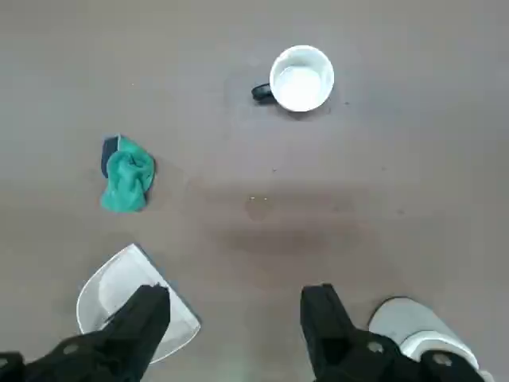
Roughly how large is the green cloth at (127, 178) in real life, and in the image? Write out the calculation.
Real size: about 12.7 cm
Edges: (118, 212), (137, 145)
Size in pixels = sqrt((137 - 118)^2 + (212 - 145)^2) = 70 px
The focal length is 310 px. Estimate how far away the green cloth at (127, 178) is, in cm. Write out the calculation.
Depth = focal length * real size / size in pixels = 310 * 12.7 / 70 = 56.2 cm
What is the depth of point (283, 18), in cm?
51.9
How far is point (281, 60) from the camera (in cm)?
47.8
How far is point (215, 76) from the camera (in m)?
0.542
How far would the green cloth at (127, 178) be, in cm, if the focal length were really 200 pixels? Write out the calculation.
Depth = focal length * real size / size in pixels = 200 * 12.7 / 70 = 36.3 cm
